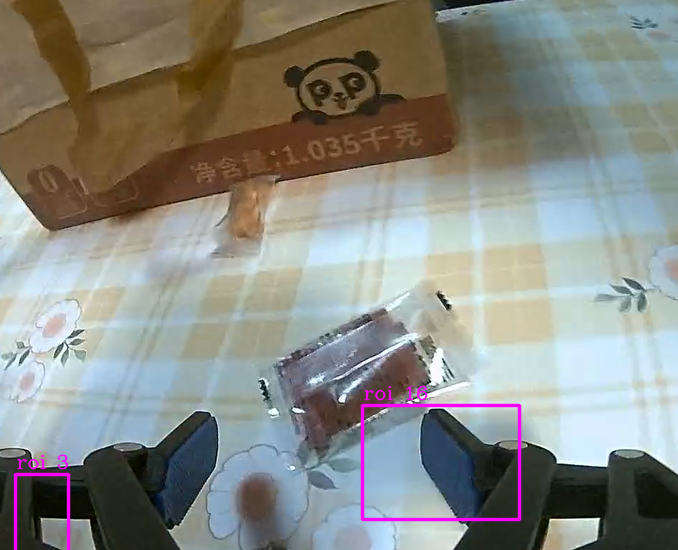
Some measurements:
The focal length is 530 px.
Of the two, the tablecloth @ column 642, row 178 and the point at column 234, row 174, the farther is the point at column 234, row 174.
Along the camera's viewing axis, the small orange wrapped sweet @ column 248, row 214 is 10.8 inches out.
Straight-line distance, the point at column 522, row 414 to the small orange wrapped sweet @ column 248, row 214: 6.8 inches.
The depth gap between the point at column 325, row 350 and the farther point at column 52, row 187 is 4.3 inches.
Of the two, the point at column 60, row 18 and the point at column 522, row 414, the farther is the point at column 60, row 18.
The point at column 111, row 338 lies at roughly 9.8 inches from the camera.
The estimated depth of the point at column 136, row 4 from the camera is 8.5 inches.
